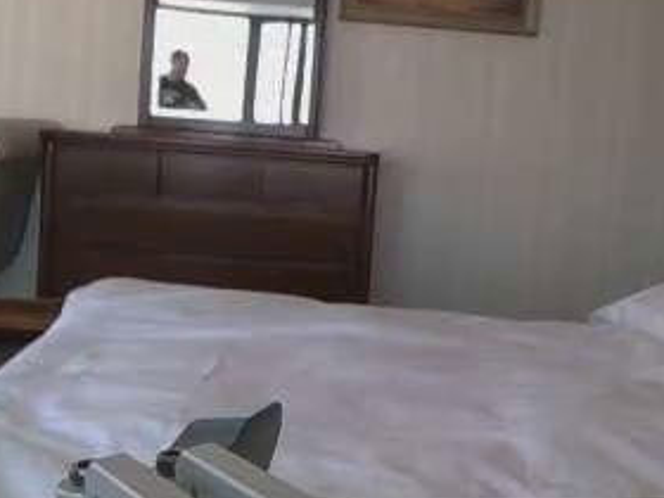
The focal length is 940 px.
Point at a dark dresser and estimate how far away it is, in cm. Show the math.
Pixel: (228, 212)
Opposite edges: (42, 211), (374, 218)
Size in pixels = √((374 − 42)² + (218 − 211)²) = 332 px
Real size ≈ 114.8 cm
Depth = focal length × real size ÷ size in pixels = 940 × 114.8 ÷ 332 = 325.0 cm
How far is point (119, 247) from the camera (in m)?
3.26
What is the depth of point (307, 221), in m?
3.32
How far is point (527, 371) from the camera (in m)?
1.40
